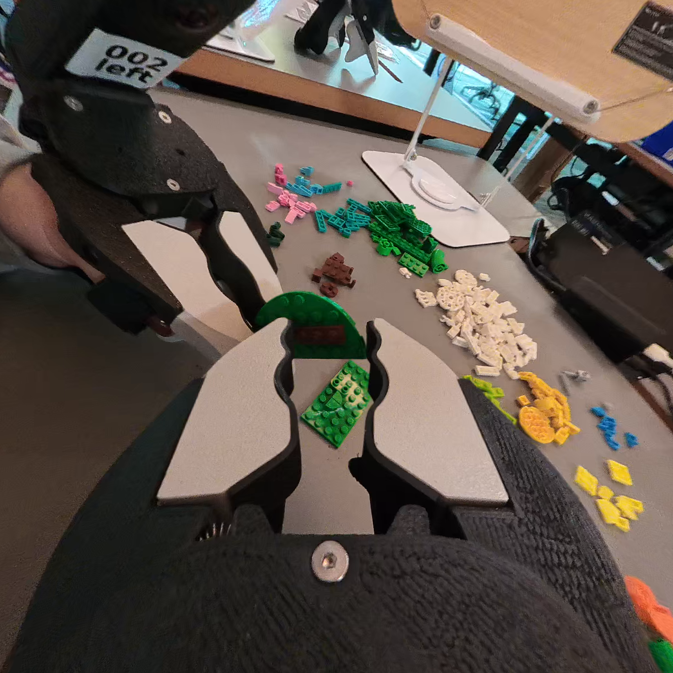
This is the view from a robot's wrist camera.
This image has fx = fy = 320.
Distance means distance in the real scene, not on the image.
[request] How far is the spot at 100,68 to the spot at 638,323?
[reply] 19.3 inches.
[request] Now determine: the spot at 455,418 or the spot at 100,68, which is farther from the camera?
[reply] The spot at 100,68.
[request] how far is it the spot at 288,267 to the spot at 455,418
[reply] 9.4 inches.
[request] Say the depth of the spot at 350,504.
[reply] 7.4 inches.
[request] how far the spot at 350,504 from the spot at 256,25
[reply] 24.2 inches.
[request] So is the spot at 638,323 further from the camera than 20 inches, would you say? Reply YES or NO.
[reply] NO.
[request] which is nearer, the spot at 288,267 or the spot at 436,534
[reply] The spot at 436,534.
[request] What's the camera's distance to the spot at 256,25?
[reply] 17.9 inches.
